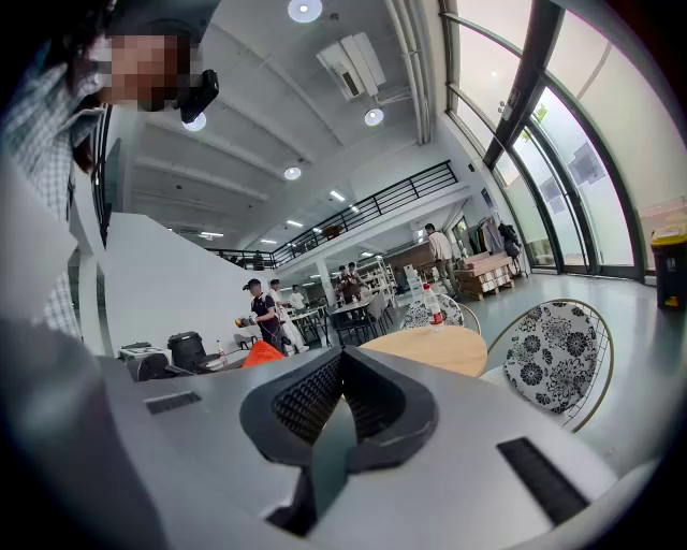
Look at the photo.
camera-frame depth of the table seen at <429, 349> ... 52 centimetres
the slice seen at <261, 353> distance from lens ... 15 centimetres
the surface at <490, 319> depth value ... 160 centimetres
